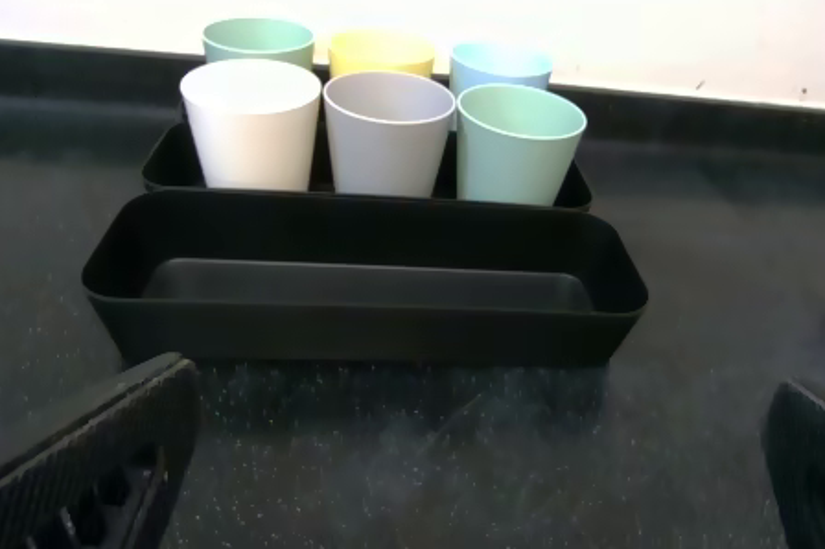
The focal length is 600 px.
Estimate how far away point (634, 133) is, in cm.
50.8
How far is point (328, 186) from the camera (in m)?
0.386
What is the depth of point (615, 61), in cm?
49.2
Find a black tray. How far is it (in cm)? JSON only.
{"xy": [253, 275], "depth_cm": 32.8}
